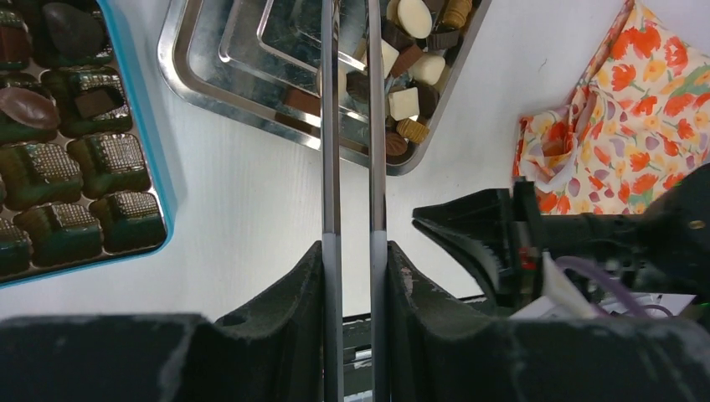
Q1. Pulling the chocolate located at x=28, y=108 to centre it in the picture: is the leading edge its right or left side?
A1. right

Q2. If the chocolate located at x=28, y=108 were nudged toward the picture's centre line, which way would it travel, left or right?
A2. right

